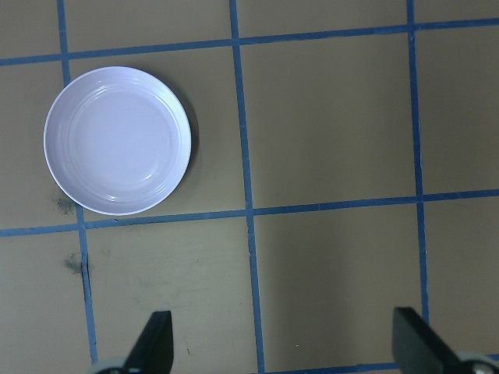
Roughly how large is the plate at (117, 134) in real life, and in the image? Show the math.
True size ≈ 19.9 cm
Opposite edges: (117, 66), (117, 214)
Apparent size = 214 - 66 = 148 px
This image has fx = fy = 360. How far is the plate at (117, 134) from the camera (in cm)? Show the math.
Distance from the camera = focal length · true size / apparent size = 360 · 19.9 / 148 = 48.4 cm
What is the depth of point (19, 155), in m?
0.509
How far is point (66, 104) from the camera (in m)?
0.486
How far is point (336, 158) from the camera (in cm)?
50.6
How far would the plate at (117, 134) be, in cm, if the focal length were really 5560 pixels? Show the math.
Distance from the camera = focal length · true size / apparent size = 5560 · 19.9 / 148 = 747.6 cm
